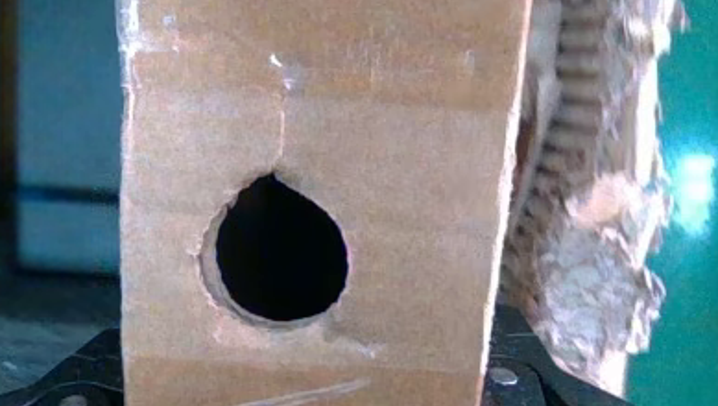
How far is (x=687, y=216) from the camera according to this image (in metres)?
0.471

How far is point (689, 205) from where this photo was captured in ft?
1.540

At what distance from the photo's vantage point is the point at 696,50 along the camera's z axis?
451mm

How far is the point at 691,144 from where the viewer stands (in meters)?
0.462

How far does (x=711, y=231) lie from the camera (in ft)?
1.554
